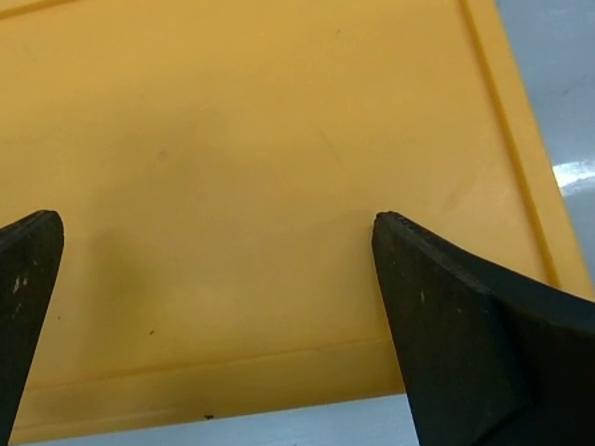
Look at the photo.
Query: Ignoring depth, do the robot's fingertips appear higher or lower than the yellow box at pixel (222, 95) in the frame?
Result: In the frame, the robot's fingertips appear lower than the yellow box at pixel (222, 95).
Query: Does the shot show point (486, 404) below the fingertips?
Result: Yes.
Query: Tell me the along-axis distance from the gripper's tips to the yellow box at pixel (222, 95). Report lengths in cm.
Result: Close to 4.7 cm.
